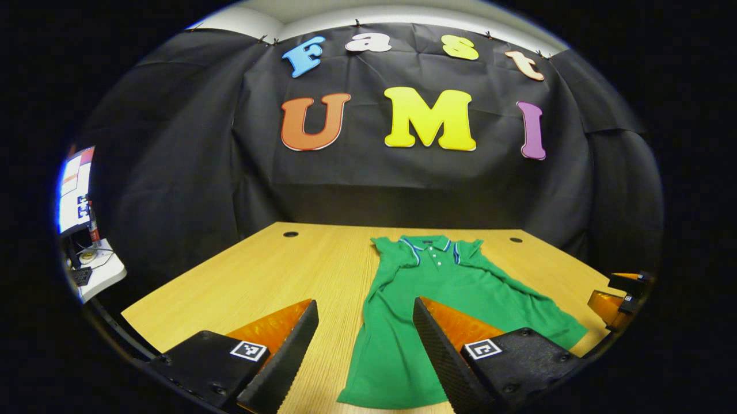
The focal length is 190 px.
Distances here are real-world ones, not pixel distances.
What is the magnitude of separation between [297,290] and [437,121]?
2.563 ft

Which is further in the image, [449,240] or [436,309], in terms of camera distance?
[449,240]

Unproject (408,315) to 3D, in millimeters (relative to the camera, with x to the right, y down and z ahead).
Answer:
(69, 198, 252)

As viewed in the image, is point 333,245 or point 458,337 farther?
point 333,245

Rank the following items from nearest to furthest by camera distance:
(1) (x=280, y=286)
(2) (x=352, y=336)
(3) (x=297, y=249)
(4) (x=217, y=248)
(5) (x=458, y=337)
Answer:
(5) (x=458, y=337)
(2) (x=352, y=336)
(1) (x=280, y=286)
(3) (x=297, y=249)
(4) (x=217, y=248)

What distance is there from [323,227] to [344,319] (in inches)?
19.82

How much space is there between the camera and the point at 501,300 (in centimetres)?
25.5

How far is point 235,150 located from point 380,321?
0.886 meters

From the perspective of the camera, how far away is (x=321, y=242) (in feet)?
1.865

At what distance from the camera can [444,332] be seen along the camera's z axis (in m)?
0.074

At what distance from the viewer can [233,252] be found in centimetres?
43.0

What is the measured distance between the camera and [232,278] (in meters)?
0.304

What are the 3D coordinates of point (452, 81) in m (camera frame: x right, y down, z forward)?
(0.382, -0.649, 0.560)

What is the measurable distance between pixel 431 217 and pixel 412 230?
0.341 feet

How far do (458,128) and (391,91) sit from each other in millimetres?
325

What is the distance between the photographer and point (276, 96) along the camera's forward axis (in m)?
0.605

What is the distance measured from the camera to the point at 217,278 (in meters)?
0.289

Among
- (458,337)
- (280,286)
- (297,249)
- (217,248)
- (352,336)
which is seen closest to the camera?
(458,337)

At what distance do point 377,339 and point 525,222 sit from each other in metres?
0.902

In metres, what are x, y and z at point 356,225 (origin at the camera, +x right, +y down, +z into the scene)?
(-0.042, 0.070, 0.759)

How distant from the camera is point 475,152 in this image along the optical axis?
24.51 inches

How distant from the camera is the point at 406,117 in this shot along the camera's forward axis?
0.639m
